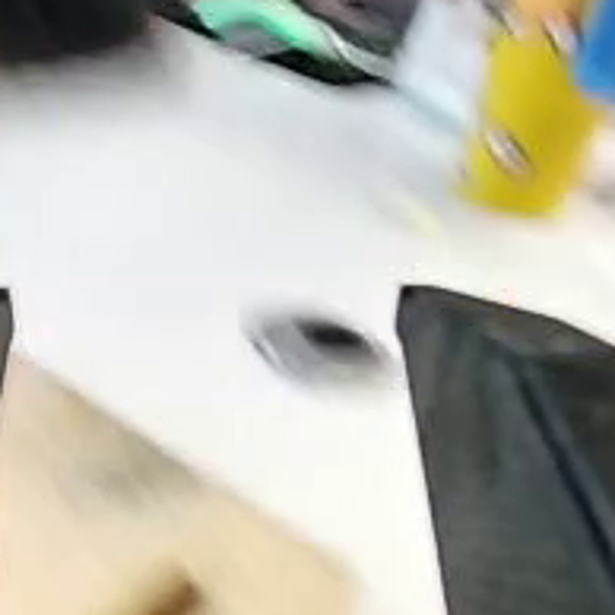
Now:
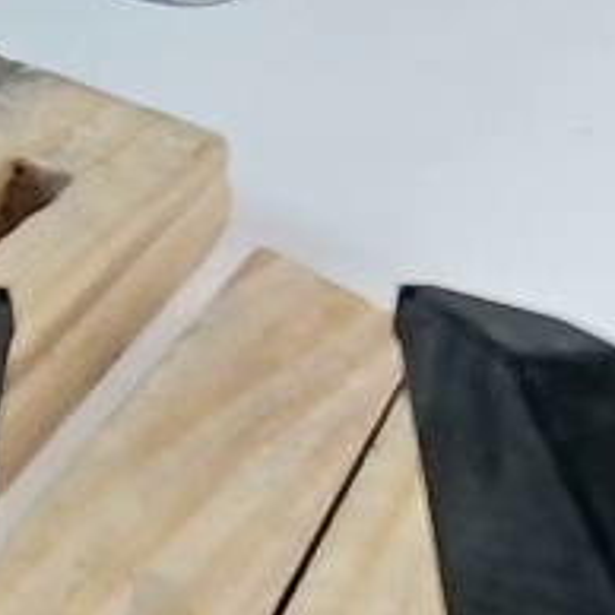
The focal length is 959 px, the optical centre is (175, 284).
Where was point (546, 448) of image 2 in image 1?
on the gripper
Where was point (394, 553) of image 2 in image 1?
out of view
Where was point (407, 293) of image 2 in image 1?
on the gripper
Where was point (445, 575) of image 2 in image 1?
on the gripper
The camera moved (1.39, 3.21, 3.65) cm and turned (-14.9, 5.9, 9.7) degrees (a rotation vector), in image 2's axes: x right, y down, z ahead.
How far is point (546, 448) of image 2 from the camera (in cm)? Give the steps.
Match in image 1: it moves with the camera, so can't triangulate
Estimated depth: about 6.6 cm
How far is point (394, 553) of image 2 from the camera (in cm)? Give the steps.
Match in image 1: out of view, so can't triangulate
Estimated depth: about 13.5 cm
